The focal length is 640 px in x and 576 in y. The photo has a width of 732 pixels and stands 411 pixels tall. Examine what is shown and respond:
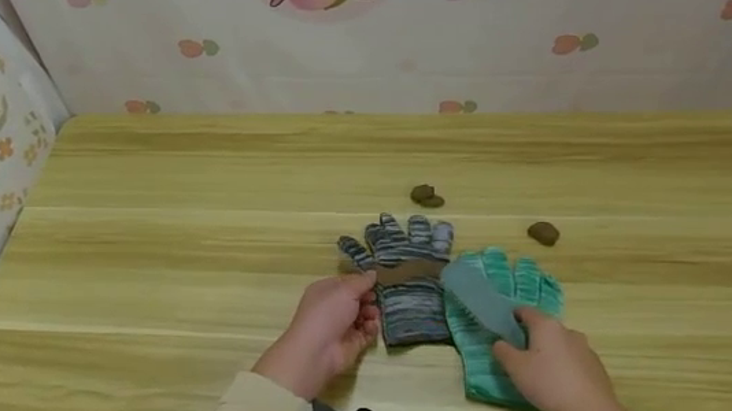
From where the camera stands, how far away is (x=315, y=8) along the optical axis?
0.707 m

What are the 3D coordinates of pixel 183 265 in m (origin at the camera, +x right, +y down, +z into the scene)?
(-0.204, 0.075, 0.717)

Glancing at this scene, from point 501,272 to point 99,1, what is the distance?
21.87 inches

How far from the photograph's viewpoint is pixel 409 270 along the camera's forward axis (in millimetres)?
700

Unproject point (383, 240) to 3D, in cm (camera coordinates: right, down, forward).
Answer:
(1.8, 4.1, 72.5)

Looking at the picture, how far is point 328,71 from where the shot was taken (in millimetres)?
794

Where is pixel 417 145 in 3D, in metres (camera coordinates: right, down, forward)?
(0.065, -0.085, 0.834)

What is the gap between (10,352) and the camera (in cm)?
64.8

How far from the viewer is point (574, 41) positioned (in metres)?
0.764

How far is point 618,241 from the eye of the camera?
2.475 ft

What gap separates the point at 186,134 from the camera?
84.1 centimetres

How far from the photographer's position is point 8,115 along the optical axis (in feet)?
2.322

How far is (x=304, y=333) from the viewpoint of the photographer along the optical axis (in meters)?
0.546

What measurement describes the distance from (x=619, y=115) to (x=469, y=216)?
0.899 ft

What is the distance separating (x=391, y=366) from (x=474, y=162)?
0.302 metres

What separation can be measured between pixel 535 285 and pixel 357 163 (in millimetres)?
257

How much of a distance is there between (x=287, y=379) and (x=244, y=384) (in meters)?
0.034

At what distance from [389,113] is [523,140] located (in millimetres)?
172
